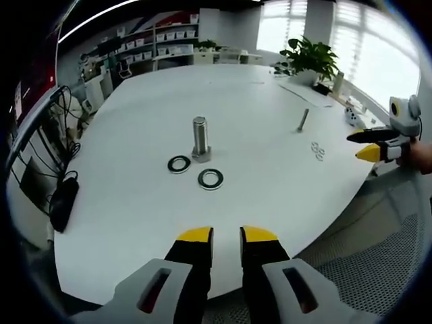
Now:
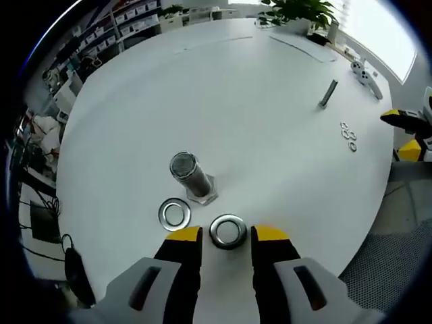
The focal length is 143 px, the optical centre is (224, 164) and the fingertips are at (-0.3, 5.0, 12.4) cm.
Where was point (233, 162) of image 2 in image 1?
[225, 146]
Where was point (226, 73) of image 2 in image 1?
[236, 104]
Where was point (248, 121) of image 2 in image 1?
[240, 130]
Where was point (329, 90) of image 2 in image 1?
[303, 117]
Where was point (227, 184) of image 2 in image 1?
[217, 155]
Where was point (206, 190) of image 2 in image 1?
[205, 151]
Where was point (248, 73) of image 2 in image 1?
[251, 106]
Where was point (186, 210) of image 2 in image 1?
[188, 164]
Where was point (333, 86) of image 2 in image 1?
[306, 114]
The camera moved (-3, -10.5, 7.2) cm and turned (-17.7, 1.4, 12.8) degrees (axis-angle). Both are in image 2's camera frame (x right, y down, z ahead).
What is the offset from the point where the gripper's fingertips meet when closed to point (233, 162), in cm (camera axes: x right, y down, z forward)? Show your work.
Same point in image 1: (225, 146)
Lens distortion: small
Without the rotation = (225, 146) rotated by (17.7, -1.4, -12.8) degrees = (212, 99)
Parallax in y = 99 − 162 = -63 px
Pixels from centre = 99 − 164 = -65 px
Depth = (focal length × move down − pixels from centre × move ahead) ÷ parallax = (143 × (-10.5) − (-65) × 7.2) ÷ (-63) = (-1501.5 − (-468)) ÷ (-63) = -1033.5 ÷ (-63) = 16.4 cm
Right of the camera = (x − centre x) × depth ÷ focal length = (233 − 224) × 16.4 ÷ 143 = 1.0 cm
Down from the camera = (y − centre y) × depth ÷ focal length = (162 − 164) × 16.4 ÷ 143 = -0.2 cm
From the fingertips = (right, down, depth) − fingertips = (1.0, -0.2, 16.4) − (-0.3, 5.0, 12.4) = (1.3, -5.2, 4.0) cm
Would closing now pinch that exact spot? no
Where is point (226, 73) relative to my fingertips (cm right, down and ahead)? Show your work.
Same point in image 1: (236, 104)
Lens distortion: too large to triangulate
Estimated depth ≈ 24.2 cm
Right of the camera ≈ 0.4 cm
Down from the camera ≈ -18.1 cm
From the fingertips = (right, down, depth) − fingertips = (0.4, -18.1, 24.2) − (-0.3, 5.0, 12.4) = (0.7, -23.1, 11.8) cm
Would closing now pinch that exact spot? no
